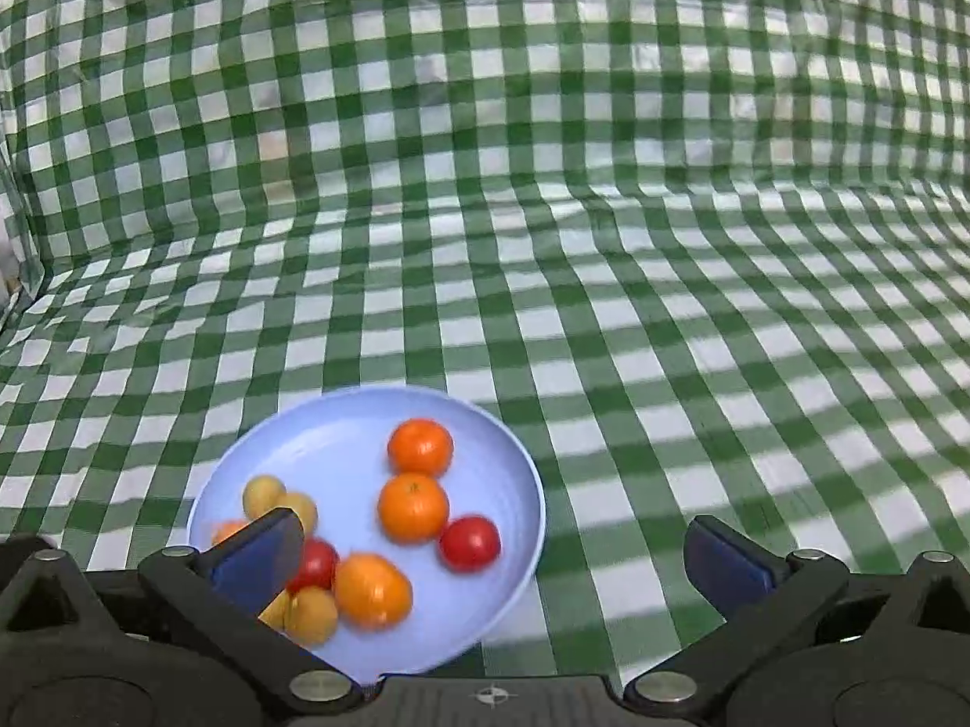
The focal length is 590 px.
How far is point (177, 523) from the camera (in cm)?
31.8
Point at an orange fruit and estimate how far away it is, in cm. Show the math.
Pixel: (410, 502)
Endpoints: (377, 511), (448, 504)
Span in the image = sqrt((448 - 377)**2 + (511 - 504)**2) = 71 px
True span ~ 3.8 cm
Depth = focal length * true span / span in the image = 590 * 3.8 / 71 = 31.6 cm
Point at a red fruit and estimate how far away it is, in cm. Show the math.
Pixel: (470, 541)
Endpoints: (441, 558), (496, 530)
Span in the image = sqrt((496 - 441)**2 + (558 - 530)**2) = 62 px
True span ~ 3.2 cm
Depth = focal length * true span / span in the image = 590 * 3.2 / 62 = 30.5 cm
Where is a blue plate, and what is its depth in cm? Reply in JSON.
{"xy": [327, 446], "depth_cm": 36.2}
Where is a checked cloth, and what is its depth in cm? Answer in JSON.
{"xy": [614, 152], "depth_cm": 63.9}
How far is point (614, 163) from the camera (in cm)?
64.5
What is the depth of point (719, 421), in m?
0.374
